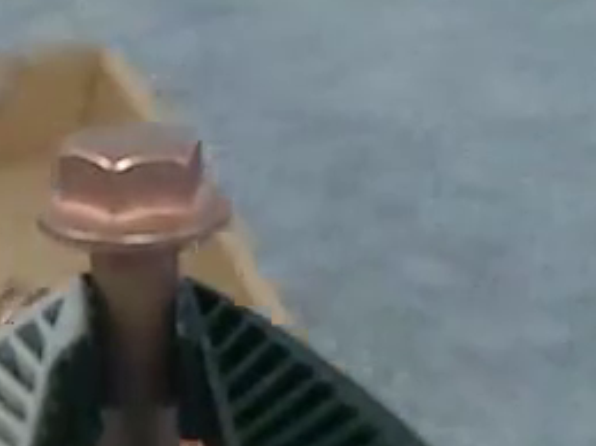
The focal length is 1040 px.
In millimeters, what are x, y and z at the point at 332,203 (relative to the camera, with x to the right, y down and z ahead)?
(13, -7, 395)

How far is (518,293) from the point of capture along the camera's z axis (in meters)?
0.379

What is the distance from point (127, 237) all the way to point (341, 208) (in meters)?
0.283

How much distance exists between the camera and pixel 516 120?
45.8 cm

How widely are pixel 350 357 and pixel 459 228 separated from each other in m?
0.084

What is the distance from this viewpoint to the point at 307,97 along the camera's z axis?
439 millimetres

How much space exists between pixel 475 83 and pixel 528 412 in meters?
0.181

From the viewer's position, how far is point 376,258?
1.238ft

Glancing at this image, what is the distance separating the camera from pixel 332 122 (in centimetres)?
43.0

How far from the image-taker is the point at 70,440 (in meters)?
0.109

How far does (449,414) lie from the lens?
0.333 m

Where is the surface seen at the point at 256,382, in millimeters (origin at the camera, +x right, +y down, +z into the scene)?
(-4, 17, 112)

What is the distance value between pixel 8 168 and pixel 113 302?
243mm

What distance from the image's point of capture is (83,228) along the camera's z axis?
115mm
